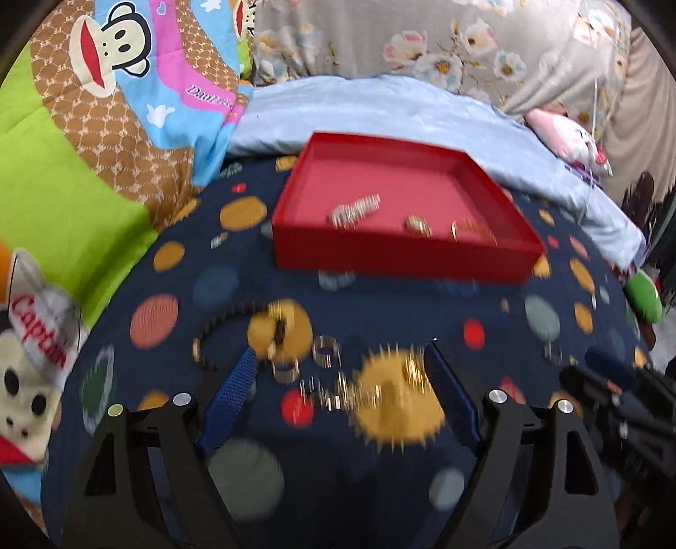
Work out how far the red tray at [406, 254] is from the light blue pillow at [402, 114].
51.5 cm

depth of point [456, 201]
31.7 cm

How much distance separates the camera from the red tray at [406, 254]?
19.2 cm

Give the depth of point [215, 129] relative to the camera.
33.4 cm

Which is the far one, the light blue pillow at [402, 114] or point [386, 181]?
the light blue pillow at [402, 114]

